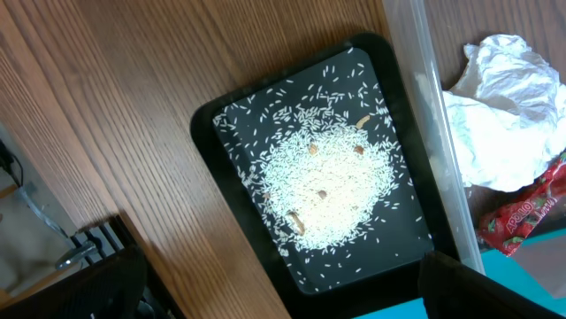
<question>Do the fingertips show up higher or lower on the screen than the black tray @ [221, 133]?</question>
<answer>lower</answer>
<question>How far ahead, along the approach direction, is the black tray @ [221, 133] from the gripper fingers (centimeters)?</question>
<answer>20.9 cm</answer>
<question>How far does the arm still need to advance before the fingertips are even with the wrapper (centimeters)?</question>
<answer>14.6 cm</answer>
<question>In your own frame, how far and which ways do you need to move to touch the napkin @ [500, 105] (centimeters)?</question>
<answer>17.1 cm right, 1.2 cm up, 15.1 cm forward</answer>
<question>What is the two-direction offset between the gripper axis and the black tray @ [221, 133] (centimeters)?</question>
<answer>6.5 cm left, 3.4 cm down</answer>
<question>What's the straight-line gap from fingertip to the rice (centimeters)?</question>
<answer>21.6 cm</answer>
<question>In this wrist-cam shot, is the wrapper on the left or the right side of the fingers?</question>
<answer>right</answer>
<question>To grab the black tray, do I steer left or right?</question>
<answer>left</answer>
